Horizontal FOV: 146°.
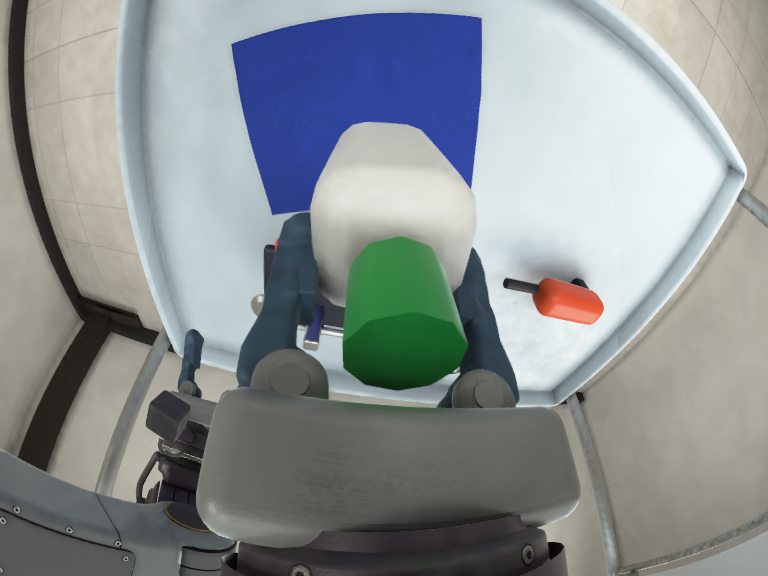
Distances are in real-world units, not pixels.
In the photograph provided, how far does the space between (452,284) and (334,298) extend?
0.040 m

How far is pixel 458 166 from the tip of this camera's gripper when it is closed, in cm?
27.3

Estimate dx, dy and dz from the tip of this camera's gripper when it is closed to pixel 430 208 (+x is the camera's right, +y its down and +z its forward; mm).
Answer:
(13, -6, -43)

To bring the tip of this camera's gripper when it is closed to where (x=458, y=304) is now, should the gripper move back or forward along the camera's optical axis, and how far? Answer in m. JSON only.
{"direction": "back", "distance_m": 0.025}

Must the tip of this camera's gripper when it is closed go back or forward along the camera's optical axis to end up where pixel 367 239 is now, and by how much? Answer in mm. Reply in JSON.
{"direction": "back", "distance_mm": 39}

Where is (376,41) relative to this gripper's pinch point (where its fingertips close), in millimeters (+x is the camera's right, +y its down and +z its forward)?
(-7, -244, 120)

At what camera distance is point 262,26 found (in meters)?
0.221

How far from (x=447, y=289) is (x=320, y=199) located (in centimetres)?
4.4

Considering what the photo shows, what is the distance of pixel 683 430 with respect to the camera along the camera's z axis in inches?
47.27

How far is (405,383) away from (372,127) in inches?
4.83

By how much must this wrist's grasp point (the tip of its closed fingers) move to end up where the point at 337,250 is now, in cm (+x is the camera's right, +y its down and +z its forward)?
(-1.3, 0.4, -3.6)

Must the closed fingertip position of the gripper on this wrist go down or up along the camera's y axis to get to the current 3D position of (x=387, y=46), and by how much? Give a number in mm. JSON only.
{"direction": "up", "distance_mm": 240}

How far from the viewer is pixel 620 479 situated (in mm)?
1583

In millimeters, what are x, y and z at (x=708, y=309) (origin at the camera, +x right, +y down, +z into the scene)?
(2306, 153, 1232)

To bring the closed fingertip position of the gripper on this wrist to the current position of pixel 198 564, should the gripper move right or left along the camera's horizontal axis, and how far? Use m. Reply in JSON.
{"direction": "left", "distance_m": 0.105}

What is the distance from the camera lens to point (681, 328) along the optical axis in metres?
1.457

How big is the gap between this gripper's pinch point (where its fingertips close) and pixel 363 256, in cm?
4.7

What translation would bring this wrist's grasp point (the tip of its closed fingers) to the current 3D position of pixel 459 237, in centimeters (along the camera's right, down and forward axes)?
(2.3, 0.1, -3.7)

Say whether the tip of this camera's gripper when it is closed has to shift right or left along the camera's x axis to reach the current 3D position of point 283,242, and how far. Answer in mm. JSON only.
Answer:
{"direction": "left", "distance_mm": 34}

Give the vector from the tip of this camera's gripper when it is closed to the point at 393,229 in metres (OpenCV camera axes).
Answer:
(0.003, -0.001, -0.041)
